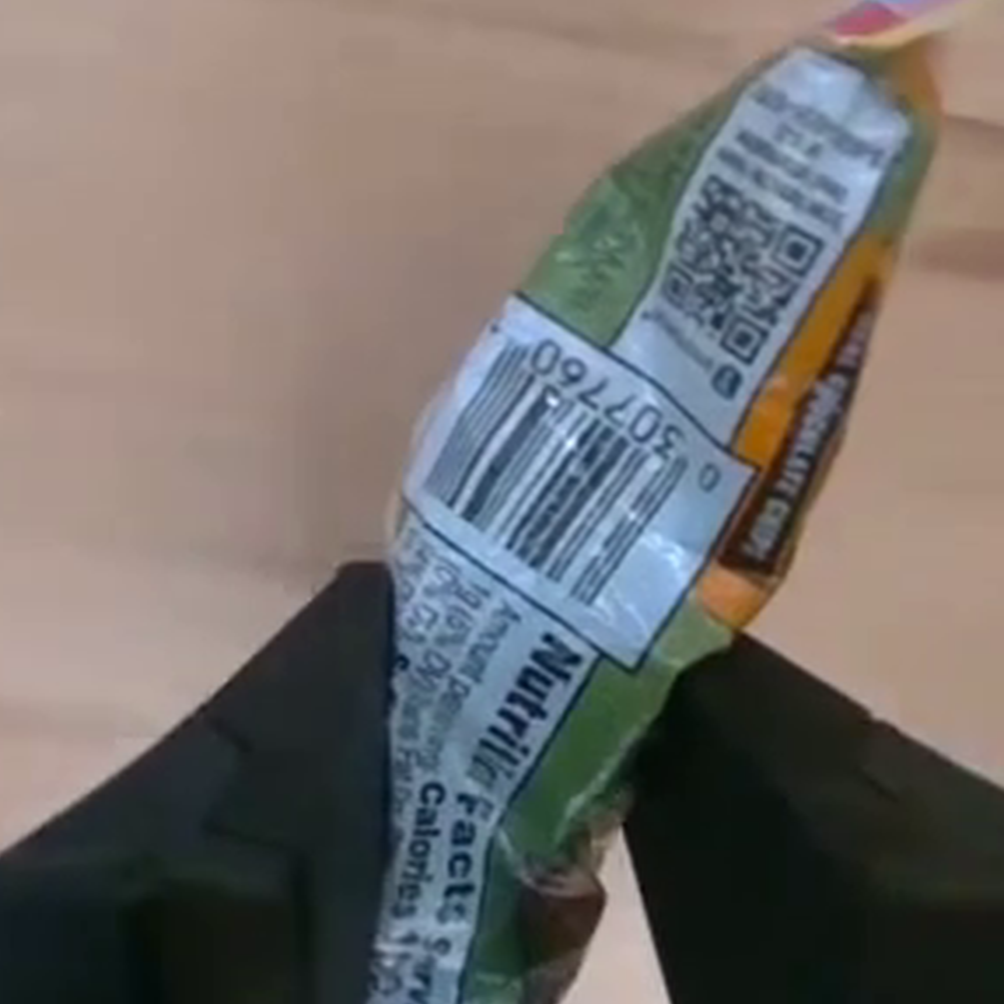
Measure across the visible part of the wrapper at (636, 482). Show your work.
Actual size ≈ 2.7 cm
Edge pixels: (439, 401), (795, 548)
Size in the image = √((795 - 439)² + (548 - 401)²) = 385 px
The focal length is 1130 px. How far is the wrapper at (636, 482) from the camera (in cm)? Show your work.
Depth = focal length × actual size / size in the image = 1130 × 2.7 / 385 = 7.9 cm
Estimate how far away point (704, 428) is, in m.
0.075
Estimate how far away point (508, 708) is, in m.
0.077
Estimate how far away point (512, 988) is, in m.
0.081
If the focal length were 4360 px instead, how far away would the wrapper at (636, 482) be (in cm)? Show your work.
Depth = focal length × actual size / size in the image = 4360 × 2.7 / 385 = 30.6 cm
